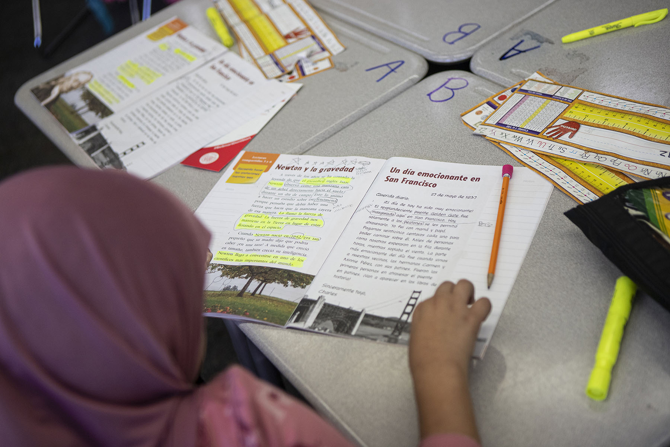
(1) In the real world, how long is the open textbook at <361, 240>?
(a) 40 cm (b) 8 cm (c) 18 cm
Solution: a
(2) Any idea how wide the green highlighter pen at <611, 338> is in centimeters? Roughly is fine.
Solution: 2 cm
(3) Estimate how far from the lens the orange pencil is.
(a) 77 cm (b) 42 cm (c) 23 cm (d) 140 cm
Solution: a
